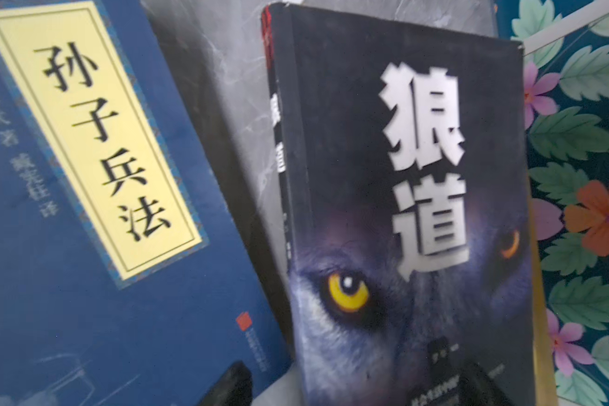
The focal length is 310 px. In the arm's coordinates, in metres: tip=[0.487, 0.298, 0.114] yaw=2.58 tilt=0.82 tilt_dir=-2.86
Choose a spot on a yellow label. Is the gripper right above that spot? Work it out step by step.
Yellow label: pixel (56, 50)
Where the gripper would land: (299, 345)
Offset right in the image ~ -0.079 m
Offset up in the image ~ 0.098 m
Image right, in the arm's axes = (cos(yaw), sin(yaw)) = (cos(2.58), sin(2.58)) = (-0.846, 0.533)
Image up, in the arm's axes = (-sin(yaw), cos(yaw)) = (-0.533, -0.846)
Move = offset right * image right + offset up * image up = -0.079 * (-0.846, 0.533) + 0.098 * (-0.533, -0.846) = (0.015, -0.125) m
New position = tip + move = (0.487, 0.298) + (0.015, -0.125) = (0.502, 0.173) m
Length of the move = sqrt(0.015**2 + (-0.125)**2) = 0.126 m
Lined up (within 0.02 m)? 0.126 >= 0.02, so no
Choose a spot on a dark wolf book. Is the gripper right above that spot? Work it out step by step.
Dark wolf book: pixel (397, 103)
Where the gripper would land: (299, 345)
Offset right in the image ~ 0.043 m
Offset up in the image ~ 0.095 m
Image right, in the arm's axes = (cos(yaw), sin(yaw)) = (cos(2.58), sin(2.58)) = (-0.846, 0.533)
Image up, in the arm's axes = (-sin(yaw), cos(yaw)) = (-0.533, -0.846)
Move = offset right * image right + offset up * image up = 0.043 * (-0.846, 0.533) + 0.095 * (-0.533, -0.846) = (-0.087, -0.057) m
New position = tip + move = (0.487, 0.298) + (-0.087, -0.057) = (0.400, 0.241) m
Length of the move = sqrt((-0.087)**2 + (-0.057)**2) = 0.104 m
Lined up (within 0.02 m)? 0.104 >= 0.02, so no
